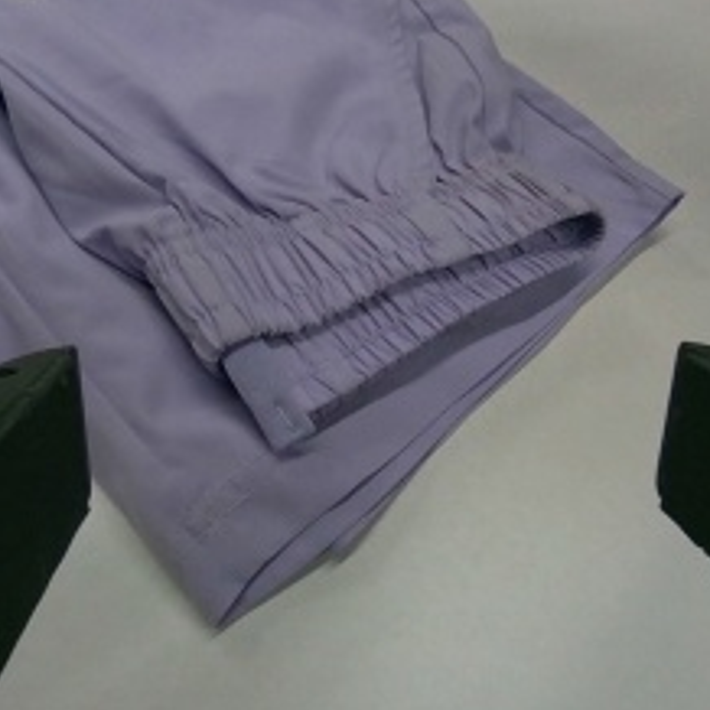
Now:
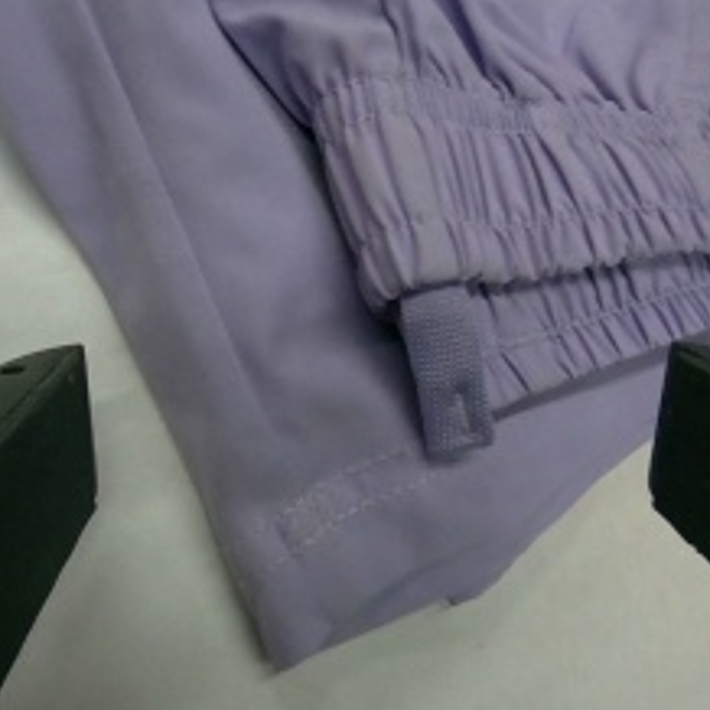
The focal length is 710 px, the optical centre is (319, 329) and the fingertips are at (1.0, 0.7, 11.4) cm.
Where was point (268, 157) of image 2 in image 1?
[122, 307]
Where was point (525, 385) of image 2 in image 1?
[333, 390]
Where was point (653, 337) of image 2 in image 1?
[421, 334]
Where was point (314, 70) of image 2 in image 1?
[134, 247]
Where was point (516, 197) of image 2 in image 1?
[292, 278]
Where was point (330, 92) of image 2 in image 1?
[148, 257]
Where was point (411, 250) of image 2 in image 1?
[214, 328]
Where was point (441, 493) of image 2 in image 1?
[295, 477]
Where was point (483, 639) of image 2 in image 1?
[375, 578]
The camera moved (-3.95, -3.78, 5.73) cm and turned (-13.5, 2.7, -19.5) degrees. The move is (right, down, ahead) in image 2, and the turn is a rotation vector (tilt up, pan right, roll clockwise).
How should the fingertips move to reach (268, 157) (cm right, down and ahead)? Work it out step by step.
Same point in image 1: (122, 307)
Lens distortion: small
Without the rotation = (122, 307) rotated by (13.5, -2.7, 19.5) degrees = (125, 61)
Shift in x = 125 - 268 = -143 px
Pixels from centre = 125 - 319 = -194 px
Depth = (focal length · move right - pixels from centre · move ahead) / shift = (710 · (-3.95) - (-194) · 5.73) / (-143) = (-2804.5 - (-1111.62)) / (-143) = -1692.88 / (-143) = 11.8 cm
Right of the camera = (x - centre x) · depth / focal length = (268 - 319) · 11.8 / 710 = -0.8 cm
Down from the camera = (y - centre y) · depth / focal length = (157 - 329) · 11.8 / 710 = -2.9 cm
Offset = (right, down, depth) - fingertips = (-0.8, -2.9, 11.8) - (1.0, 0.7, 11.4) = (-1.8, -3.6, 0.4) cm
Would the fingertips close on that exact spot? no
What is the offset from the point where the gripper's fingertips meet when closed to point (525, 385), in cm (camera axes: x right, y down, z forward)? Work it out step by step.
Same point in image 1: (333, 390)
Lens distortion: small
Without the rotation = (333, 390) rotated by (13.5, -2.7, 19.5) degrees = (307, 220)
Shift in x = 307 - 525 = -218 px
Pixels from centre = 307 - 319 = -12 px
Depth = (focal length · move right - pixels from centre · move ahead) / shift = (710 · (-3.95) - (-12) · 5.73) / (-218) = (-2804.5 - (-68.76)) / (-218) = -2735.74 / (-218) = 12.5 cm
Right of the camera = (x - centre x) · depth / focal length = (525 - 319) · 12.5 / 710 = 3.6 cm
Down from the camera = (y - centre y) · depth / focal length = (385 - 329) · 12.5 / 710 = 1.0 cm
Offset = (right, down, depth) - fingertips = (3.6, 1.0, 12.5) - (1.0, 0.7, 11.4) = (2.6, 0.3, 1.1) cm
Would the fingertips close on that exact spot? maybe
